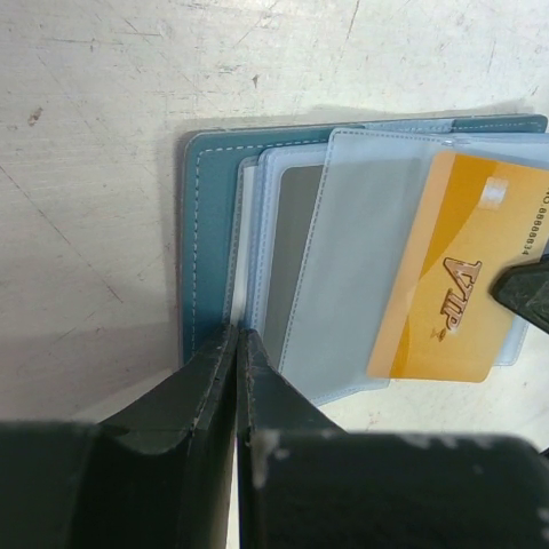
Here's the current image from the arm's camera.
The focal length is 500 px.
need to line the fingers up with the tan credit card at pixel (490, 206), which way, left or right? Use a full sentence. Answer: The side of the gripper that the tan credit card is on is the right.
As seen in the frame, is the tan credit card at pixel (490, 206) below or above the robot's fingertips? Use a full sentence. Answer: In the frame, the tan credit card at pixel (490, 206) is above the robot's fingertips.
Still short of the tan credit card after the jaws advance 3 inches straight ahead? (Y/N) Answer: N
